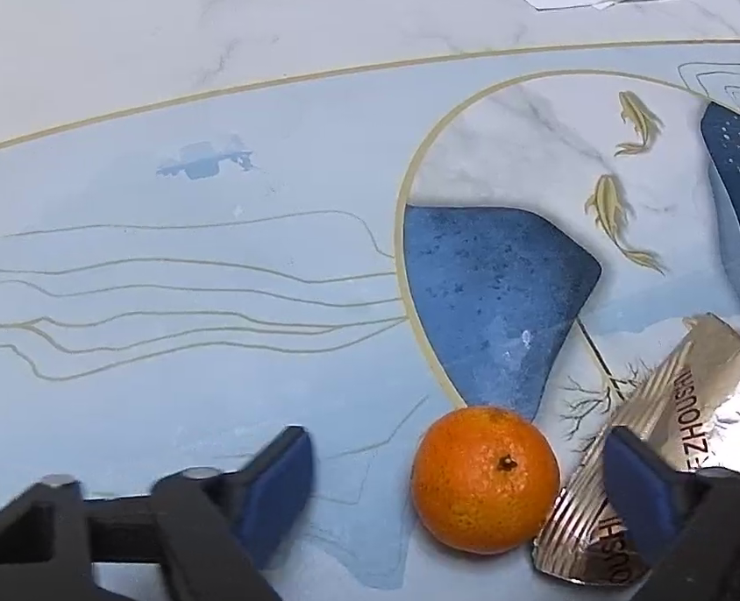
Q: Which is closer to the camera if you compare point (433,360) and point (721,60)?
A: point (433,360)
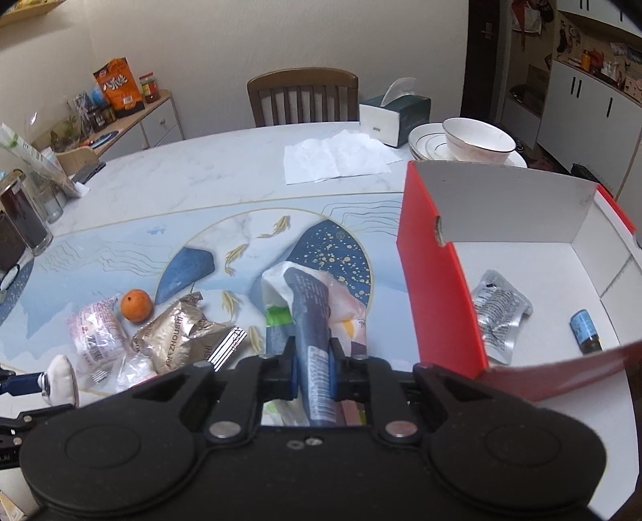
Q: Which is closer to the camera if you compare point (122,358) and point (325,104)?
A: point (122,358)
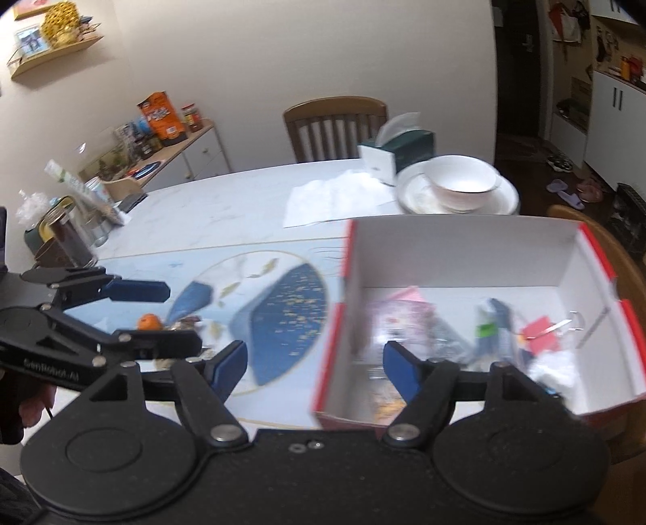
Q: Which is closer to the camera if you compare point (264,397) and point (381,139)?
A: point (264,397)
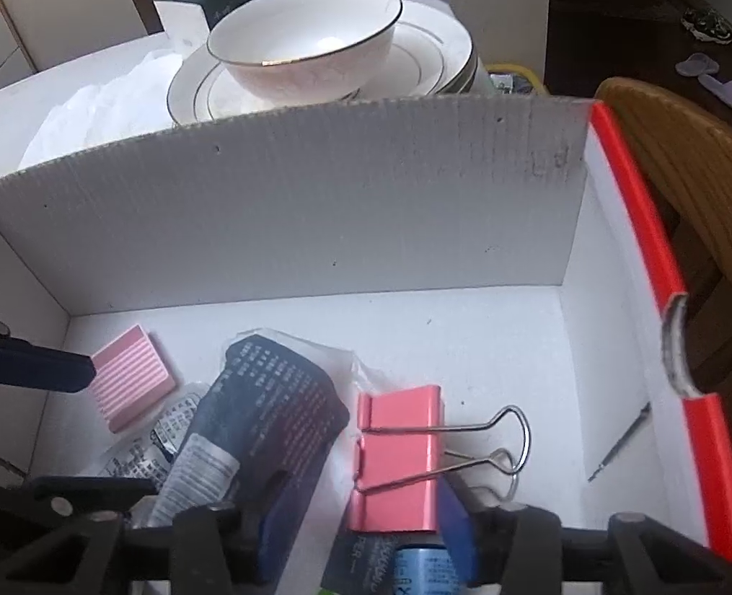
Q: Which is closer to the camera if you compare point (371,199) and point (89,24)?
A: point (371,199)
